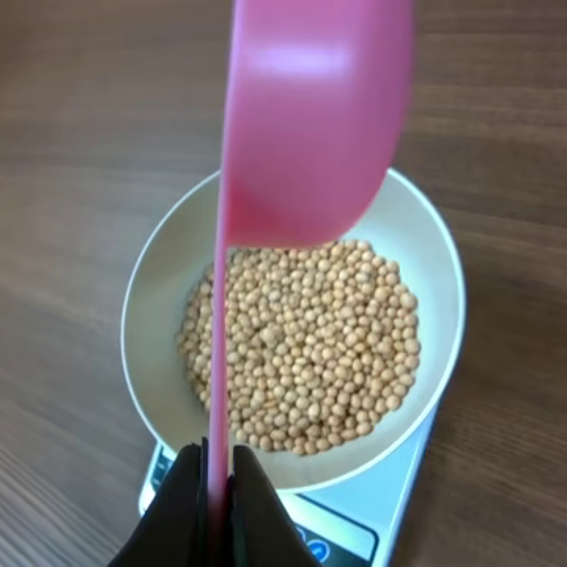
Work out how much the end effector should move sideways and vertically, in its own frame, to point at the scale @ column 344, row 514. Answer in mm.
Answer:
right 66 millimetres, down 152 millimetres
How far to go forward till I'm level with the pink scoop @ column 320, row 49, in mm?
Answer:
36 millimetres
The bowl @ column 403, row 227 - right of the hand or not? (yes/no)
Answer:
yes
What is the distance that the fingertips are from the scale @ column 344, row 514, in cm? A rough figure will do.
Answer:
21 centimetres
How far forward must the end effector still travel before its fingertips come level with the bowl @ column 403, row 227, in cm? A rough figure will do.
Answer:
17 centimetres
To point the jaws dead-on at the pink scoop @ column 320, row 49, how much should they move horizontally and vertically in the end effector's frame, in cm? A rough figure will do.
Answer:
right 2 centimetres, up 7 centimetres
